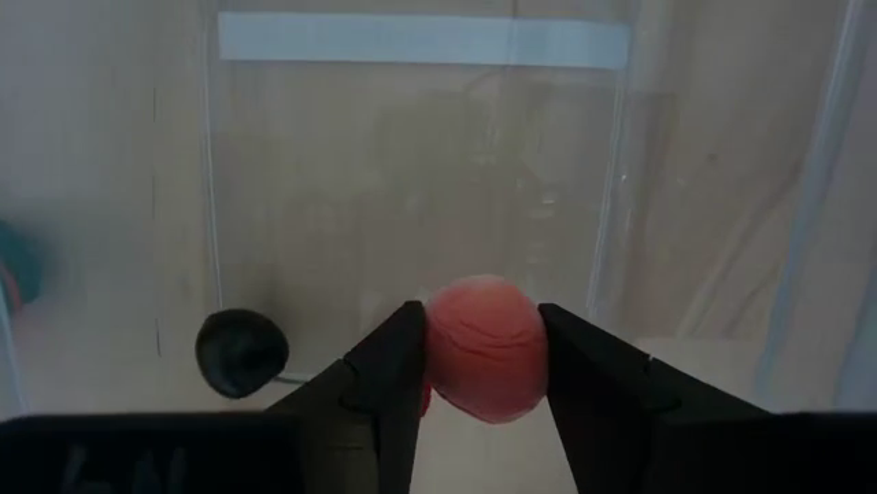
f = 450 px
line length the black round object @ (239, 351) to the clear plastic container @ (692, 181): 145 millimeters
